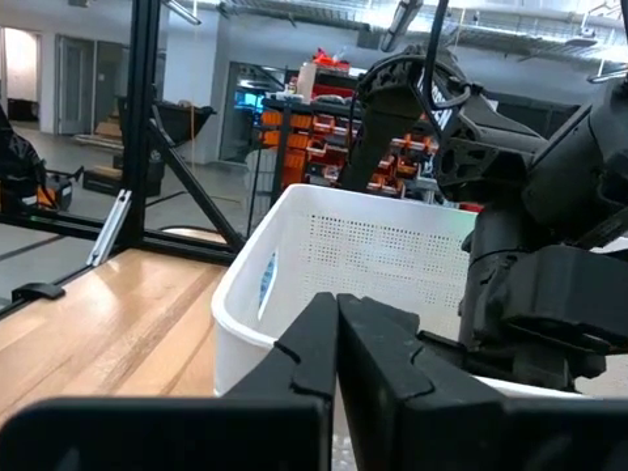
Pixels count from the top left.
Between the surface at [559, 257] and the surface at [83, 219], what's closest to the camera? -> The surface at [559, 257], by the look of it.
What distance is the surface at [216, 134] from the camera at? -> I'd estimate 4.89 m.
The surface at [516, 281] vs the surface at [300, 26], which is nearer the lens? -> Should be the surface at [516, 281].
